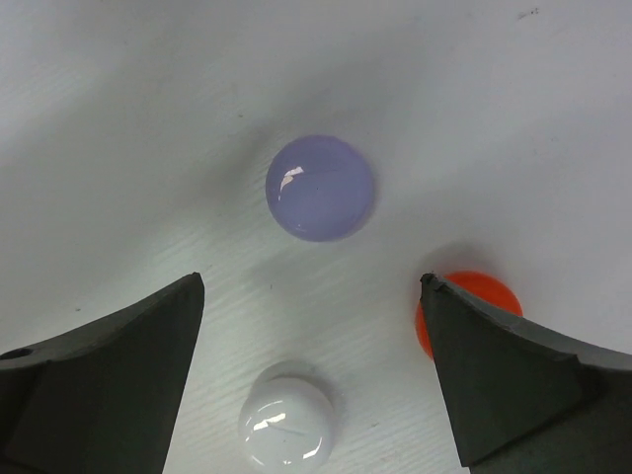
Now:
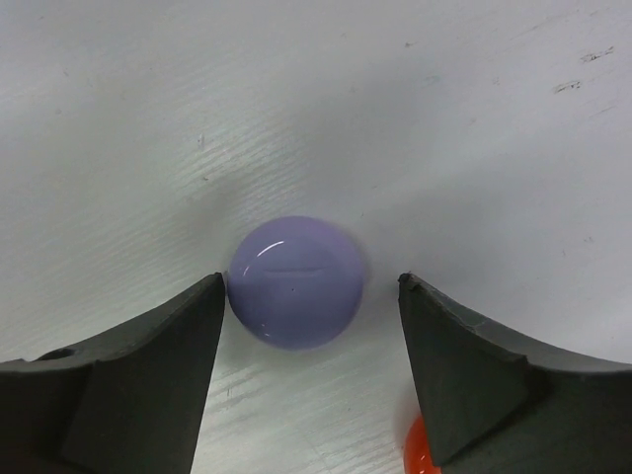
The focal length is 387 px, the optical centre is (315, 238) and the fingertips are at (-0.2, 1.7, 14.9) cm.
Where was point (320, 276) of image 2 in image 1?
[337, 183]
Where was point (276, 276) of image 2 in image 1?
[300, 183]
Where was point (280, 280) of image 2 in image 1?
[307, 182]
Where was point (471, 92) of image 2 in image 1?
[450, 26]
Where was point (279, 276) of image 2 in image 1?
[306, 180]
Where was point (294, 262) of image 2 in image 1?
[317, 169]
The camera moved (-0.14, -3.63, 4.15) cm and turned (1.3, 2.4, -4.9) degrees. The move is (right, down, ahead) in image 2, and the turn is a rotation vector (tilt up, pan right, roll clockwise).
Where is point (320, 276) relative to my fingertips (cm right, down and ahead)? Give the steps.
In image 1: (337, 183)
Lens distortion: small
With the camera's turn undone = (337, 183) rotated by (-1.3, -2.4, 4.9) degrees = (325, 193)
Shift in y = 193 - 276 = -83 px
Pixels from centre = 193 - 238 = -45 px
Depth = (focal length * move down - pixels from centre * move ahead) / shift = (387 * (-3.63) - (-45) * 4.15) / (-83) = (-1404.81 - (-186.75)) / (-83) = -1218.06 / (-83) = 14.7 cm
Right of the camera = (x - centre x) * depth / focal length = (320 - 315) * 14.7 / 387 = 0.2 cm
Down from the camera = (y - centre y) * depth / focal length = (276 - 238) * 14.7 / 387 = 1.4 cm
From the fingertips = (right, down, depth) - fingertips = (0.2, 1.4, 14.7) - (-0.2, 1.7, 14.9) = (0.4, -0.3, -0.2) cm
Between the fingers? yes
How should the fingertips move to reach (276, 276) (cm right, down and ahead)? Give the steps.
In image 1: (300, 183)
Lens distortion: small
With the camera's turn undone = (300, 183) rotated by (-1.3, -2.4, 4.9) degrees = (288, 190)
Shift in y = 190 - 276 = -86 px
Pixels from centre = 190 - 238 = -48 px
Depth = (focal length * move down - pixels from centre * move ahead) / shift = (387 * (-3.63) - (-48) * 4.15) / (-86) = (-1404.81 - (-199.2)) / (-86) = -1205.61 / (-86) = 14.0 cm
Right of the camera = (x - centre x) * depth / focal length = (276 - 315) * 14.0 / 387 = -1.4 cm
Down from the camera = (y - centre y) * depth / focal length = (276 - 238) * 14.0 / 387 = 1.4 cm
From the fingertips = (right, down, depth) - fingertips = (-1.4, 1.4, 14.0) - (-0.2, 1.7, 14.9) = (-1.2, -0.3, -0.9) cm
Between the fingers? yes
